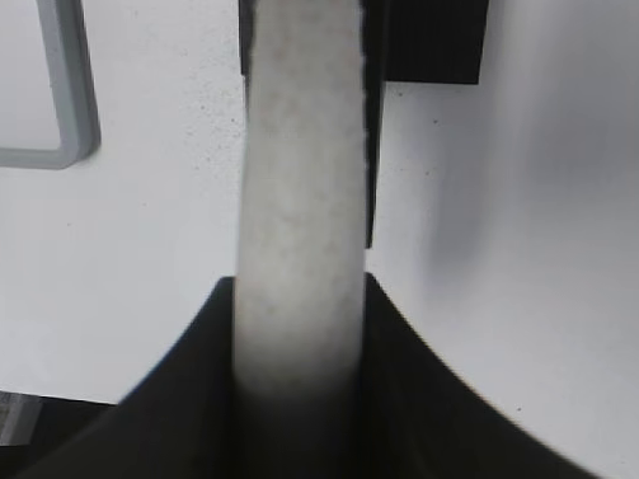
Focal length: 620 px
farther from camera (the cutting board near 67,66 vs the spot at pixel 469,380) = spot at pixel 469,380
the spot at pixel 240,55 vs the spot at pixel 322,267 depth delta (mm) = 113
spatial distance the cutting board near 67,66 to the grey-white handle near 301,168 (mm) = 151
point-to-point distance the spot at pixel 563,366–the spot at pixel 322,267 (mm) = 192
